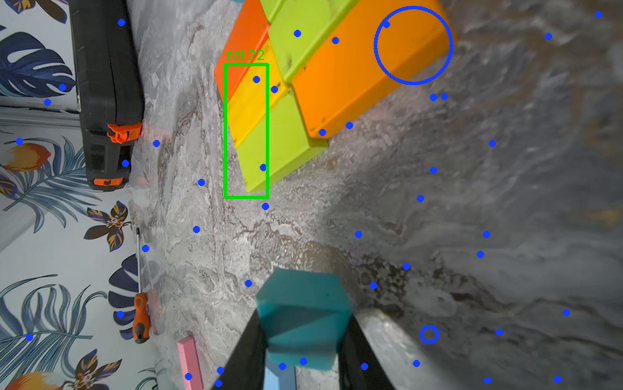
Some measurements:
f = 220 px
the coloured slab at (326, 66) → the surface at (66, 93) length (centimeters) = 87
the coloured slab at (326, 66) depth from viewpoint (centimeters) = 9
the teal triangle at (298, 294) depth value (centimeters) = 8
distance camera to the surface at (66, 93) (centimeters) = 59
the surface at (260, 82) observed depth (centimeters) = 12
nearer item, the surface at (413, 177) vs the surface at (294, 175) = surface at (413, 177)
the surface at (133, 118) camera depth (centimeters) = 38
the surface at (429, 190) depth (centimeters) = 8
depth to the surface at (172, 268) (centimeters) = 34
